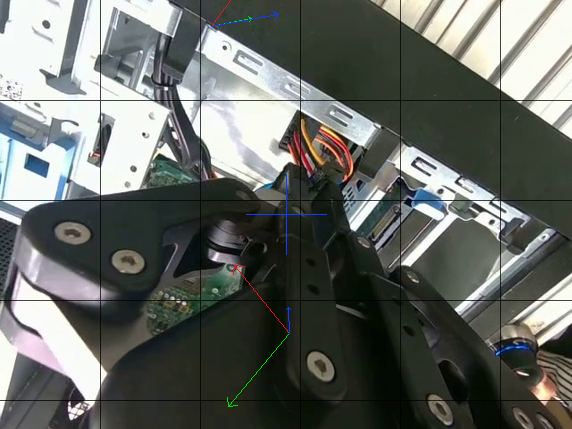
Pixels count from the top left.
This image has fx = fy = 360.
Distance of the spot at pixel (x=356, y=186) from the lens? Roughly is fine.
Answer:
Around 22 centimeters.
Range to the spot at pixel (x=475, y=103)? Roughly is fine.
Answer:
Around 14 centimeters.
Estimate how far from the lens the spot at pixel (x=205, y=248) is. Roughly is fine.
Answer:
Around 11 centimeters.
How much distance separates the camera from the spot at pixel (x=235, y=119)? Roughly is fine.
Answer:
Around 33 centimeters.
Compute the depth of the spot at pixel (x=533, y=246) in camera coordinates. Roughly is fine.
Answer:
Around 18 centimeters.
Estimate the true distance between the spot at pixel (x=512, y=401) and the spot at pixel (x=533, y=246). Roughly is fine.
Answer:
Around 13 centimeters.
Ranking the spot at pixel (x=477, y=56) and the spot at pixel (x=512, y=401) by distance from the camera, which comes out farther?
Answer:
The spot at pixel (x=477, y=56).
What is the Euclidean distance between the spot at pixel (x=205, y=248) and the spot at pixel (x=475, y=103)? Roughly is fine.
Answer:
Around 12 centimeters.
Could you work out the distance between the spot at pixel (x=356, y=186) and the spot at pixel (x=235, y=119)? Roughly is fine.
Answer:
Around 16 centimeters.
